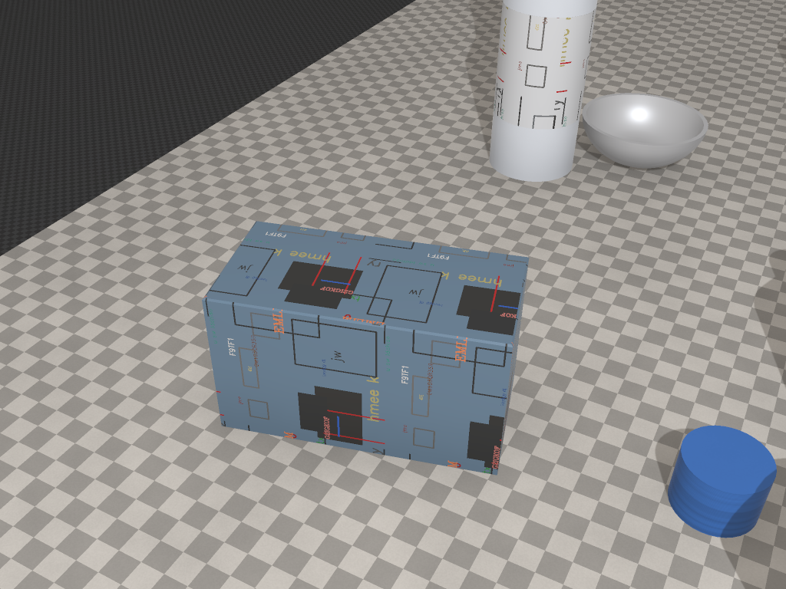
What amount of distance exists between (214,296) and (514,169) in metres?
0.30

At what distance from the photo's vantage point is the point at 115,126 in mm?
2049

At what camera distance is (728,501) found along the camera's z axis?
0.34 metres

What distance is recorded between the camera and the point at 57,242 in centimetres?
52.5

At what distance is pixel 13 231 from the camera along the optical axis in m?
1.67

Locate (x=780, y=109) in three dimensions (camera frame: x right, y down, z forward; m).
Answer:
(0.317, -0.152, 0.694)

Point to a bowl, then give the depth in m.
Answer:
(643, 127), 0.643 m

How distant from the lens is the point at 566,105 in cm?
56.2

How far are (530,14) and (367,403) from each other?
0.948 ft

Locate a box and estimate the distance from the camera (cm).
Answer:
[368,343], 34.8 cm

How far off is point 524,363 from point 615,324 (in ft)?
0.21

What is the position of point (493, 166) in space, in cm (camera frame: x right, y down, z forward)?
(7.2, -9.2, 60.7)

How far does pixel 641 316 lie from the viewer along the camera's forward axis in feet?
1.55

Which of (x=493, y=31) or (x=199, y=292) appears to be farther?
(x=493, y=31)

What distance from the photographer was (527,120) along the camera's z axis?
1.859 ft

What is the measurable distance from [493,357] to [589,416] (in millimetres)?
95

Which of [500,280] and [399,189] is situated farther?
[399,189]

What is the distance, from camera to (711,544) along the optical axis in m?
0.35
